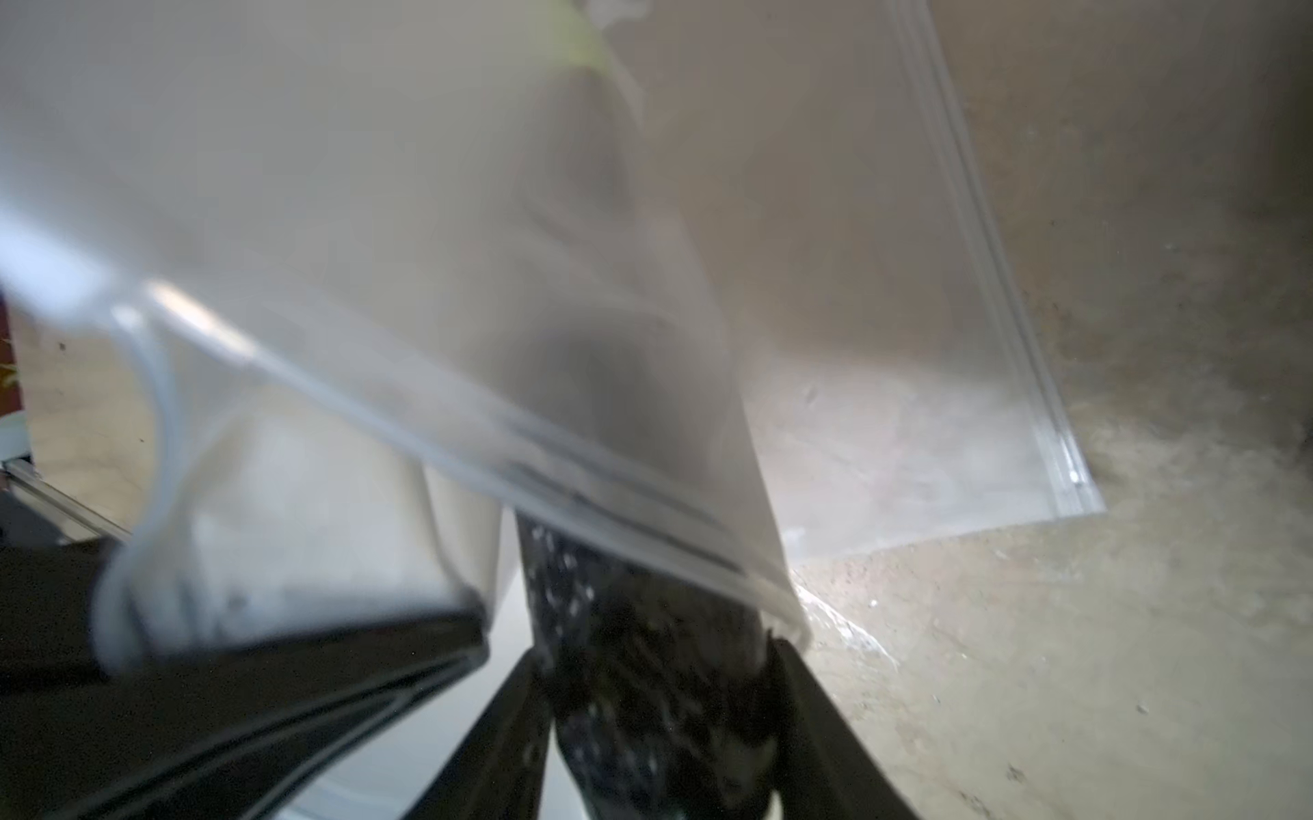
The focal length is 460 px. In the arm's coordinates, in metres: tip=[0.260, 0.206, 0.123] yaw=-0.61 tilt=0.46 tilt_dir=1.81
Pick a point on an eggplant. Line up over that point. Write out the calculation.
Eggplant: at (639, 724)
Spot straight below the gripper: (656, 671)
Offset right in the picture: about 0.005 m, ignoring height (the point only appears left of the landing spot because of the viewpoint)
Offset up in the picture: about 0.007 m, ignoring height (the point only appears below the landing spot because of the viewpoint)
Picture right, in the arm's axes = (cos(yaw), sin(yaw)) = (cos(-0.61), sin(-0.61)) = (0.820, -0.573)
Picture up, in the arm's axes = (-sin(yaw), cos(yaw)) = (0.573, 0.820)
Move = offset right * picture right + offset up * picture up = 0.005 * (0.820, -0.573) + 0.007 * (0.573, 0.820) = (0.008, 0.003) m
Target = tip + move = (0.260, 0.206) + (0.008, 0.003) = (0.268, 0.209) m
Distance to move = sqrt(0.008^2 + 0.003^2) = 0.009 m
Already lined up (within 0.02 m)? 0.009 < 0.02, so yes
